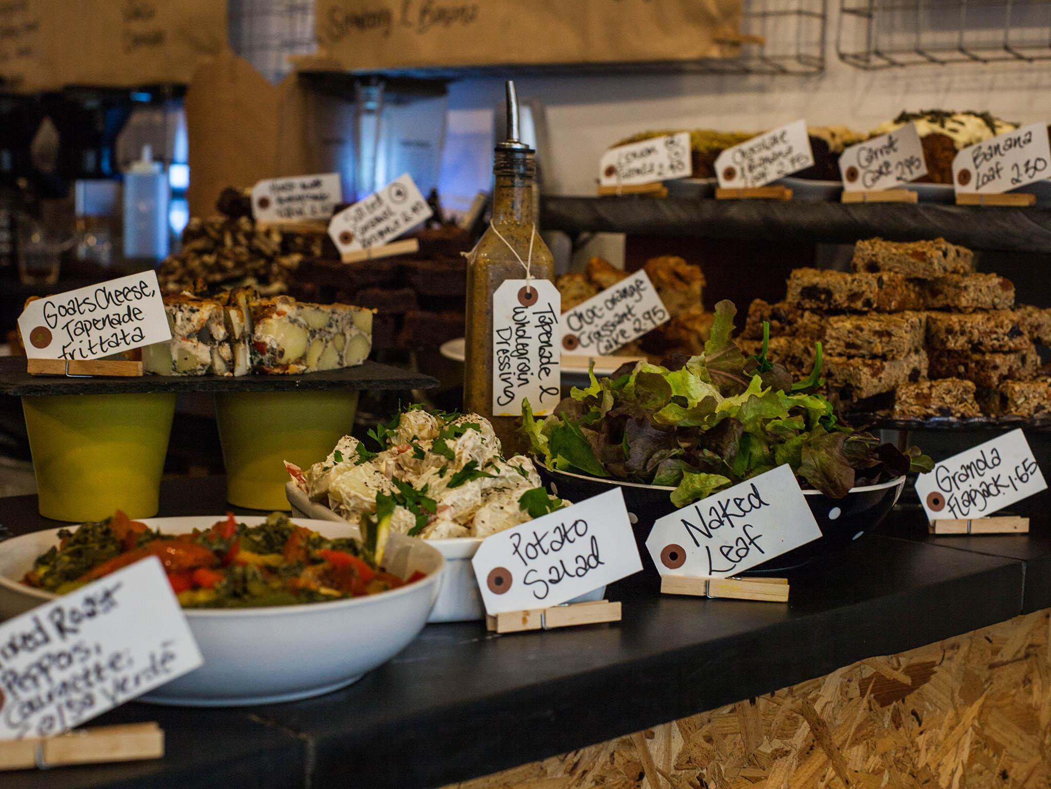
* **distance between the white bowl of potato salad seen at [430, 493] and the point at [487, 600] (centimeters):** 7.5
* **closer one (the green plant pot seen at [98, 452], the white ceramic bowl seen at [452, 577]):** white ceramic bowl
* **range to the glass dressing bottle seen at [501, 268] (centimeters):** 119.5
